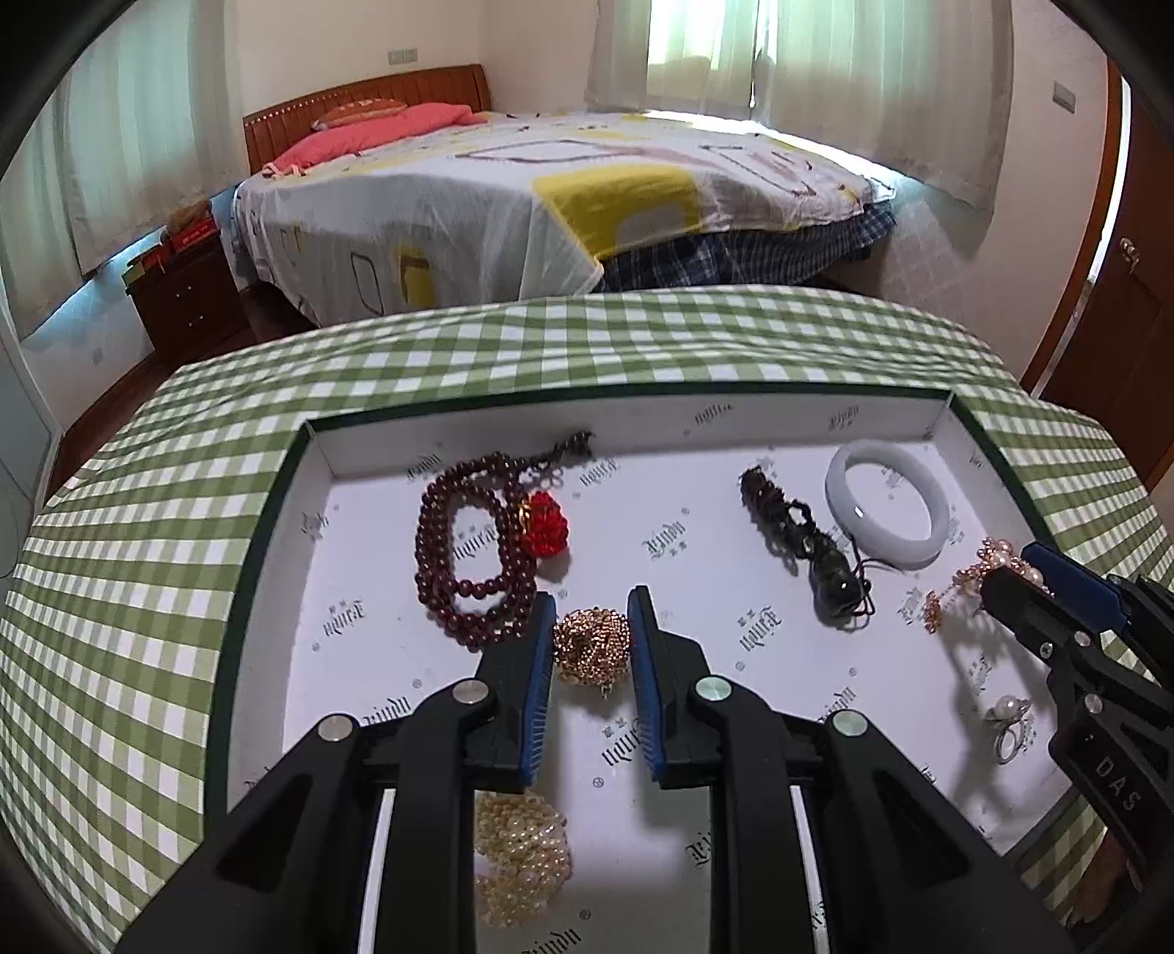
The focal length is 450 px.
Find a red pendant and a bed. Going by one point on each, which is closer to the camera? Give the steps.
Red pendant: pixel (545, 523), depth ~ 14.9 cm
Bed: pixel (551, 191), depth ~ 31.5 cm
Depths: 14.9 < 31.5
Closer to the camera: red pendant
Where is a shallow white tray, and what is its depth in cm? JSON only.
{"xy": [323, 514], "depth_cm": 17.2}
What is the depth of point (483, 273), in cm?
39.2
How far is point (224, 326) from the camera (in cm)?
130.0
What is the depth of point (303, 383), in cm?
23.7
